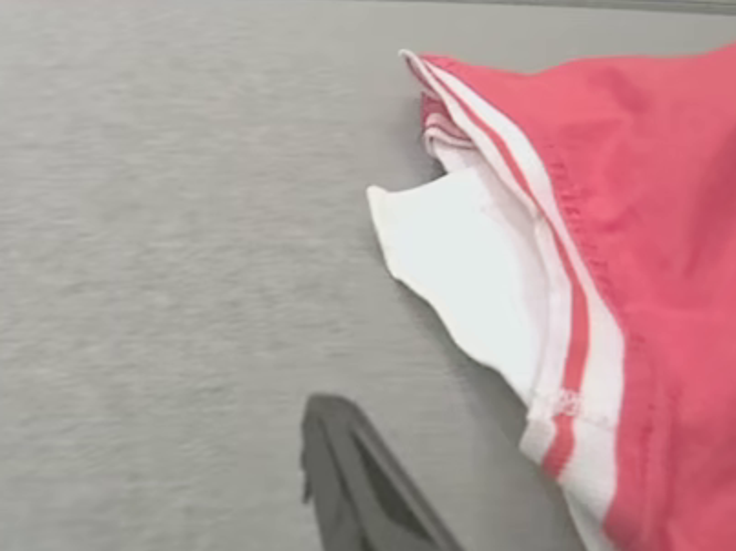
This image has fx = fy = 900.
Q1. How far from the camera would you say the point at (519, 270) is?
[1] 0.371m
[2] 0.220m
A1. 2

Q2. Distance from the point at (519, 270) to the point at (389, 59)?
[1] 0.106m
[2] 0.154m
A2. 2

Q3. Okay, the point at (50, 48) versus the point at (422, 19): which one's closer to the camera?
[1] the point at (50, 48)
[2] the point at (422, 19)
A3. 1

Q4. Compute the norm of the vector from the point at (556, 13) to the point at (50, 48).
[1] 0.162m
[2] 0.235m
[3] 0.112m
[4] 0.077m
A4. 2

